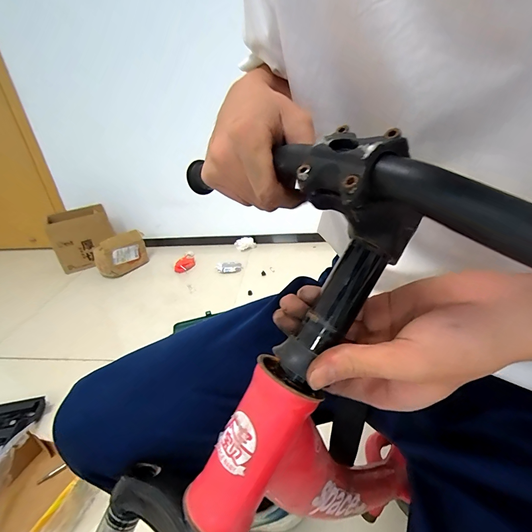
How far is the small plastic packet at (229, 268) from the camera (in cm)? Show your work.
Edge pixels: (216, 269), (242, 266)
Physical size ≈ 11.6 cm
Apparent size = √((242 − 216)² + (269 − 266)²) = 26 px
Focal length ≈ 320 px
Distance = focal length × physical size / apparent size = 320 × 11.6 / 26 = 142.8 cm
